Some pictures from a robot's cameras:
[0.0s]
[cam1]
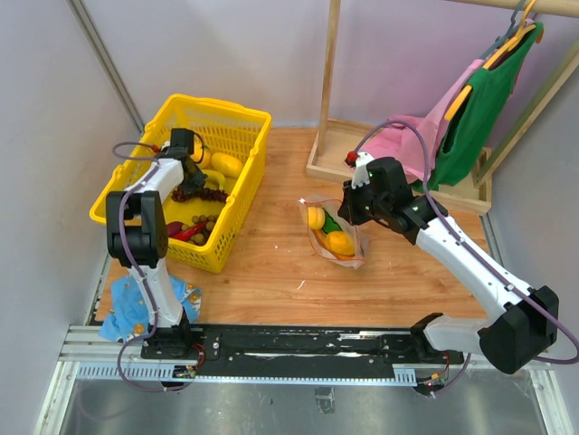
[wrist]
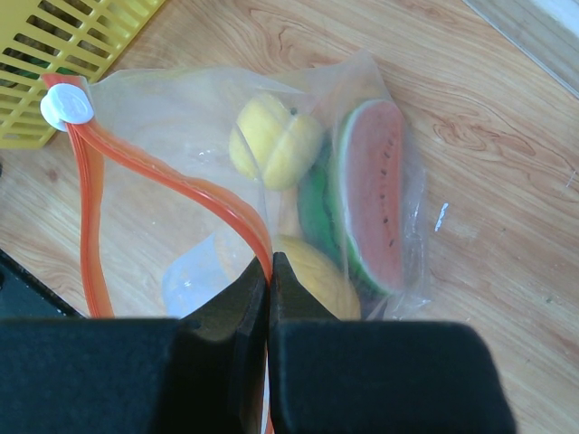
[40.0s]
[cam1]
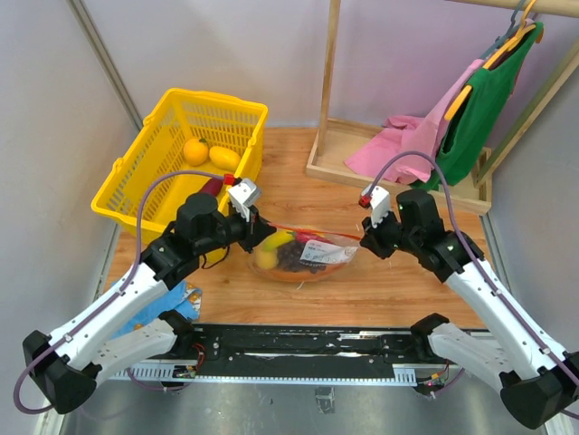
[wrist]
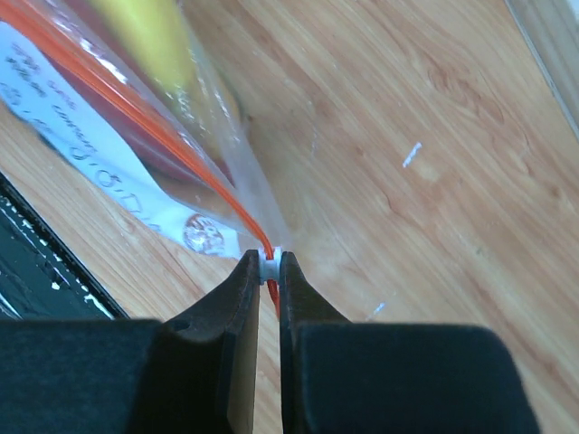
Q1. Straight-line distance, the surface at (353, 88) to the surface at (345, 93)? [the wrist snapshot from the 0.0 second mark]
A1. Looks like 0.8 cm.

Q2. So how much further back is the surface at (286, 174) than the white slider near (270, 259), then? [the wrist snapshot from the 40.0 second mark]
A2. Depth difference is 18.4 cm.

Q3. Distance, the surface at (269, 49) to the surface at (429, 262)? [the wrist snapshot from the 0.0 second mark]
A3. Around 24.8 cm, point to point.

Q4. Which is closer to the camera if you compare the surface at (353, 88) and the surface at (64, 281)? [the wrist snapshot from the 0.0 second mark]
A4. The surface at (353, 88) is in front.

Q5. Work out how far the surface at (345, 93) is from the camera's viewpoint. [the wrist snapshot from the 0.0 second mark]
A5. 32.1 cm from the camera.

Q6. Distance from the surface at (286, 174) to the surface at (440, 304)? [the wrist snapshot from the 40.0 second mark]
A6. About 18.5 cm, straight-line.

